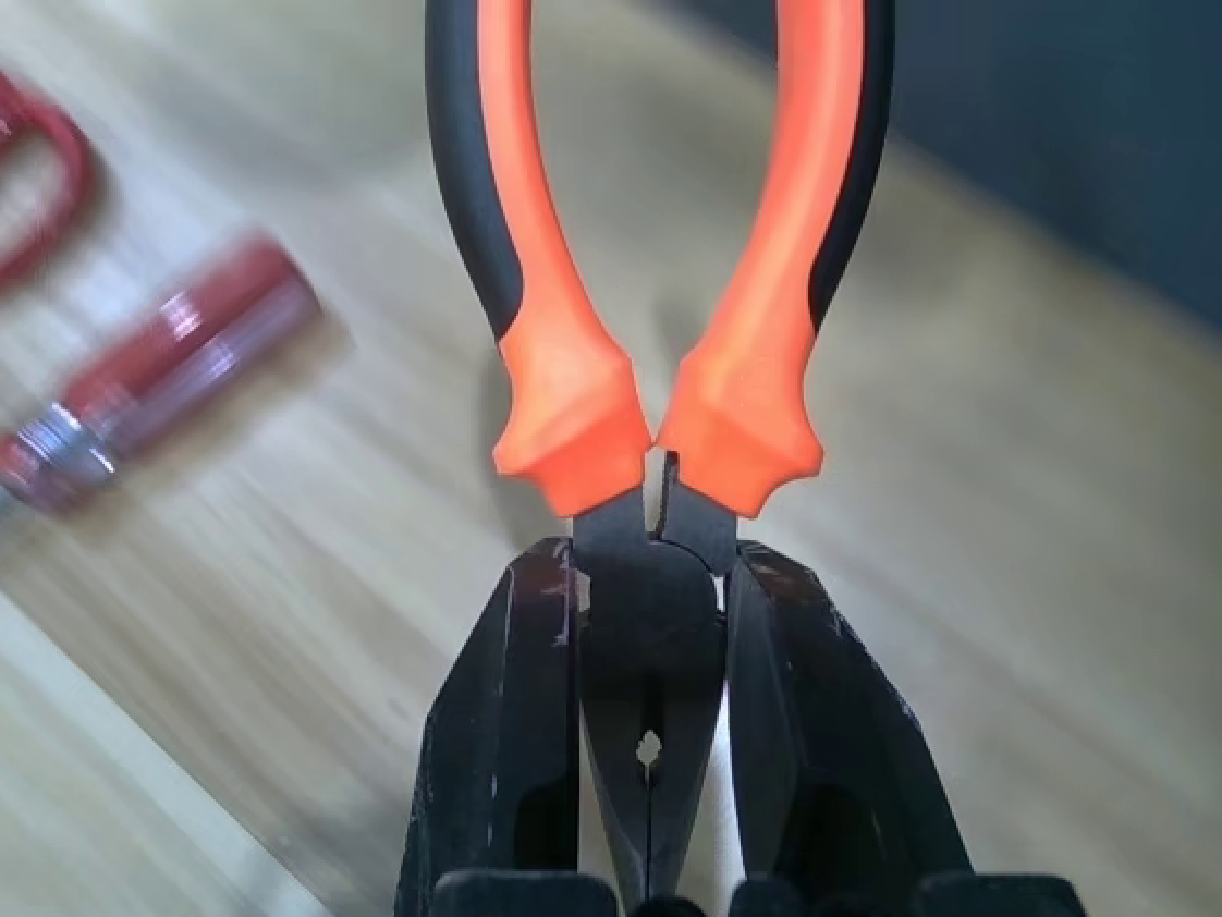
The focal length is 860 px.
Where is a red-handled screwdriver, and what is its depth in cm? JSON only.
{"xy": [240, 310], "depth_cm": 21.2}
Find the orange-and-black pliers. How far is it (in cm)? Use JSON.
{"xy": [735, 434], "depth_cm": 10.3}
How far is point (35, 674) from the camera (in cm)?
19.8
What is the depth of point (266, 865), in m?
0.182
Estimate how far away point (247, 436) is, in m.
0.216
